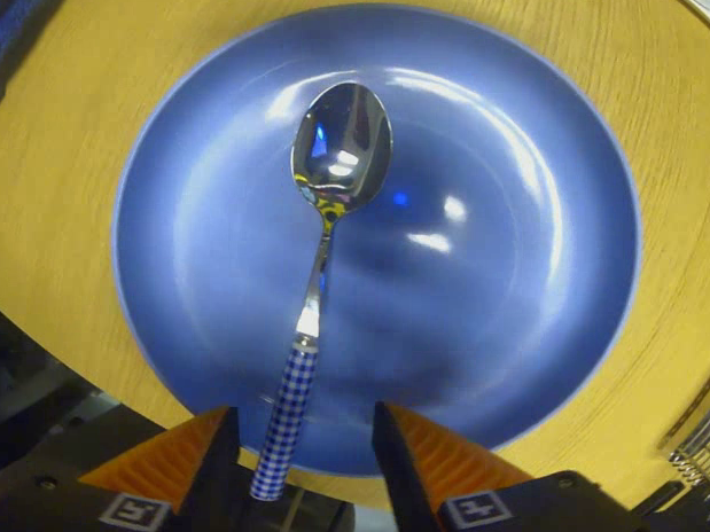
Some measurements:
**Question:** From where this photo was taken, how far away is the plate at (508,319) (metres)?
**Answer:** 0.149

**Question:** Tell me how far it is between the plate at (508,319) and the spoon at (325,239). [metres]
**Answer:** 0.085

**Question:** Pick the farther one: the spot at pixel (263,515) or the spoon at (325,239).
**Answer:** spot at pixel (263,515)

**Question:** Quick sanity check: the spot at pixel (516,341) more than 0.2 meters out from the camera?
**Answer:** No.

